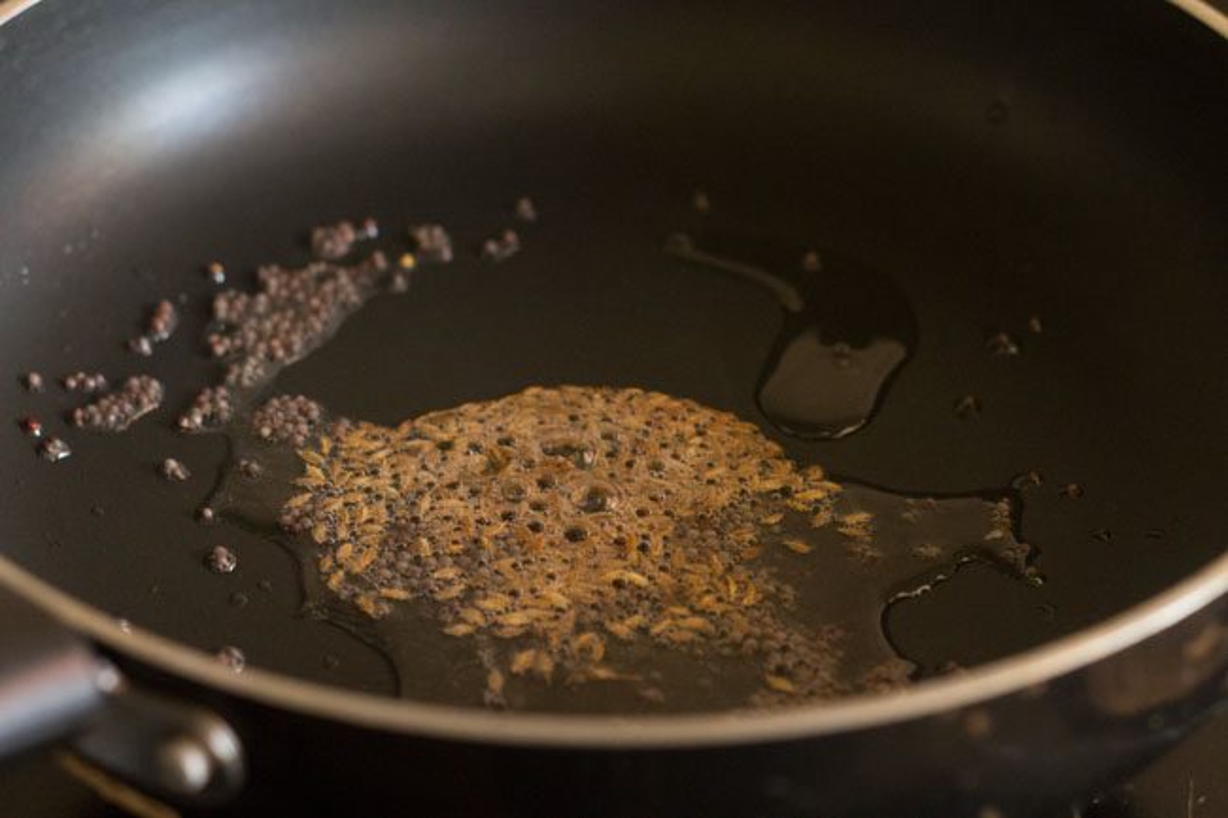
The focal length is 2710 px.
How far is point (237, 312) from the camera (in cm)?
46.8
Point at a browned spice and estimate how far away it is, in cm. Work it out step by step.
Position in the image: (577, 529)
Edge pixels: (299, 495), (866, 546)
Span in pixels = √((866 - 299)² + (546 - 495)²) = 569 px
Physical span ≈ 9.0 cm
Depth = focal length · physical span / span in pixels = 2710 · 9.0 / 569 = 42.9 cm
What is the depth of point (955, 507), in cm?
43.3
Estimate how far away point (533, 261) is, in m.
0.482
